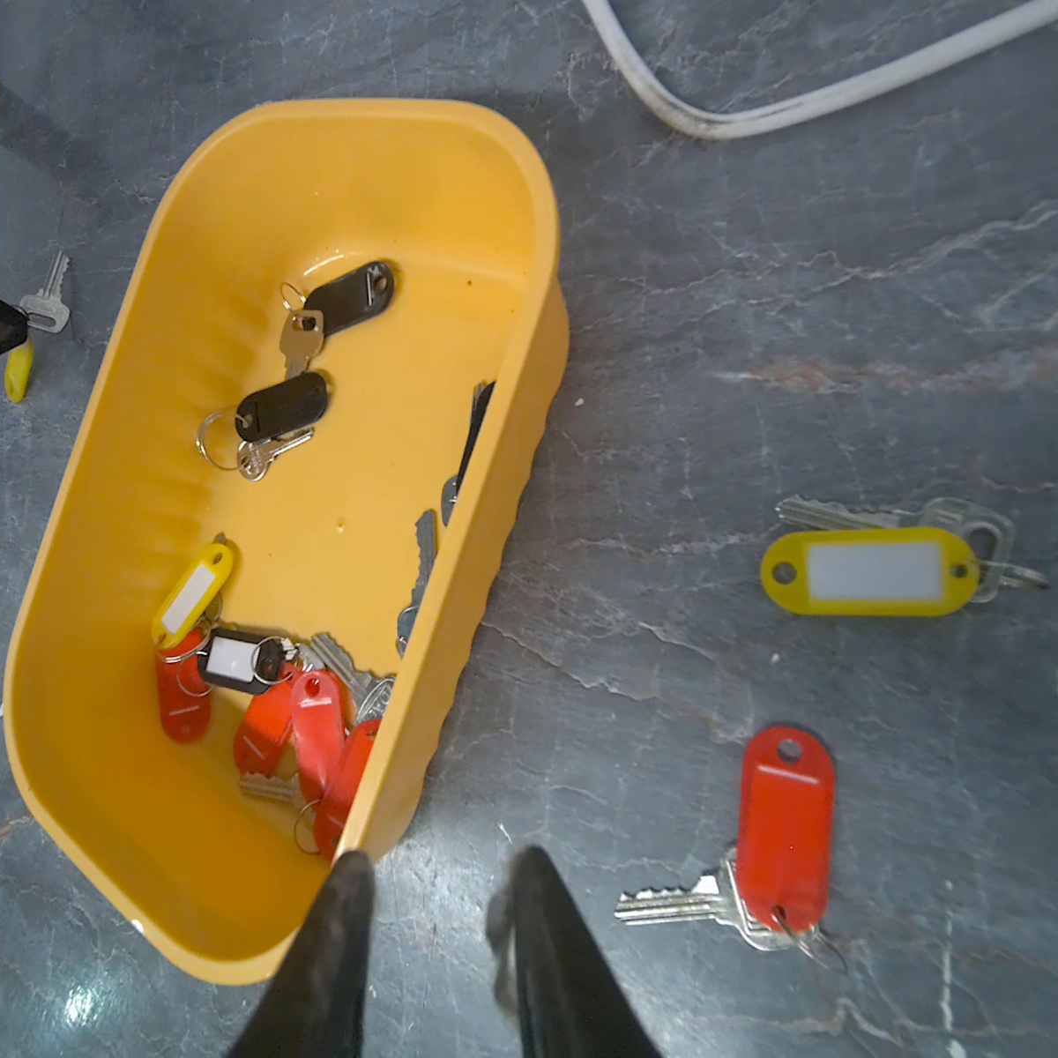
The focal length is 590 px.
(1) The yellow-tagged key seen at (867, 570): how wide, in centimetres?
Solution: 2.2cm.
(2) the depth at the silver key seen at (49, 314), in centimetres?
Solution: 35.9cm.
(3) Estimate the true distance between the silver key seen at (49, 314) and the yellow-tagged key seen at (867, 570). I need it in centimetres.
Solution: 42.6cm.
